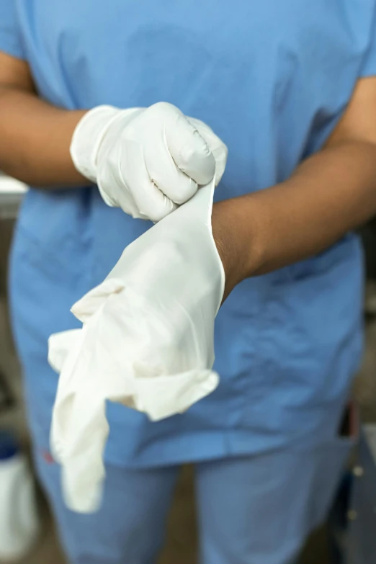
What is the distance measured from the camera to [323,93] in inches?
22.9

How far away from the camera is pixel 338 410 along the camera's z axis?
0.76 metres

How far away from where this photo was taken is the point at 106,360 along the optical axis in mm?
333

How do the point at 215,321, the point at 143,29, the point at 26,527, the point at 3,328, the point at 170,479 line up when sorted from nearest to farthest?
1. the point at 143,29
2. the point at 215,321
3. the point at 170,479
4. the point at 26,527
5. the point at 3,328

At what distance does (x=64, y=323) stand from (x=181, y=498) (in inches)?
34.0

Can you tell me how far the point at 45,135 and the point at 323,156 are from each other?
0.29m

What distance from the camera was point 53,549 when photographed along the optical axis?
1237 mm

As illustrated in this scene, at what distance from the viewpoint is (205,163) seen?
1.38ft

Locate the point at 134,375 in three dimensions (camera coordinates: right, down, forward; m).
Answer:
(-0.03, 0.06, 0.33)

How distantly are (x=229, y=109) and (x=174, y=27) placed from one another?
0.10 metres

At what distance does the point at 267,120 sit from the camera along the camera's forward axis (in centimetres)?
56

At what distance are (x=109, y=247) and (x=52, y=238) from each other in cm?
8

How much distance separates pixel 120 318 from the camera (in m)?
0.33

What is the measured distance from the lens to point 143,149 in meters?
0.43

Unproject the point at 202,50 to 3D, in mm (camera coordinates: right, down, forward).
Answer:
(14, -231, 542)

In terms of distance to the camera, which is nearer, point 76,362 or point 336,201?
point 76,362

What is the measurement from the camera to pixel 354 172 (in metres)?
0.56

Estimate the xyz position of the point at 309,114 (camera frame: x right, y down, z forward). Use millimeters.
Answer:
(131, -180, 583)

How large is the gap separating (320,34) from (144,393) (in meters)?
0.43

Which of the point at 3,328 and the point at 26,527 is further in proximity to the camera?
the point at 3,328

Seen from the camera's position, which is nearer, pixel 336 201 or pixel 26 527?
pixel 336 201

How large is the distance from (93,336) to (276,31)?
37 centimetres

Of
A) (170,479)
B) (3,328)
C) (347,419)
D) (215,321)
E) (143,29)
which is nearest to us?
(143,29)
